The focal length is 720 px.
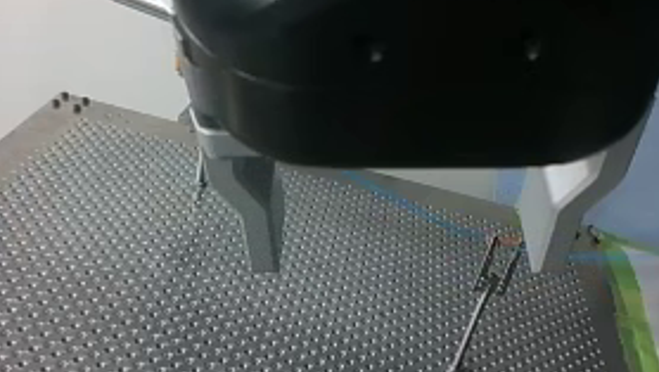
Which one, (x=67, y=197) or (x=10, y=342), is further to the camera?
(x=67, y=197)

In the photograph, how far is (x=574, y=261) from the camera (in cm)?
97.5

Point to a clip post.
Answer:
[480,302]

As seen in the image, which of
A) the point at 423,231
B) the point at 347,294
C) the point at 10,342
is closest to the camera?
the point at 10,342

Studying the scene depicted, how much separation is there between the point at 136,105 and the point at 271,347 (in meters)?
0.97

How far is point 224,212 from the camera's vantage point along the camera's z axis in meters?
0.89

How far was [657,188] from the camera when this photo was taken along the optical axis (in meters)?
1.24

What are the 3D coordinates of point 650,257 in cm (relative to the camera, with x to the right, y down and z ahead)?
(46.8, 10.4, 103.6)

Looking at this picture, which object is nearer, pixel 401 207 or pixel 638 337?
pixel 638 337

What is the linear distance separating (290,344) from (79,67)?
3.347 ft

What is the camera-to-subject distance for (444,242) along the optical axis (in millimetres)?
944

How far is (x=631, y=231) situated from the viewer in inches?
46.76

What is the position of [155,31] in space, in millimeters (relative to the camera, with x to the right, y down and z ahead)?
(-346, -305, 1469)

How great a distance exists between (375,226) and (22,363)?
467 mm

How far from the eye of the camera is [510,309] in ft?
2.77

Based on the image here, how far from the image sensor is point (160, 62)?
1498 mm

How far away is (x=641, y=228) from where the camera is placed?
3.900ft

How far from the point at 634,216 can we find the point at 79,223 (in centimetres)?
88.4
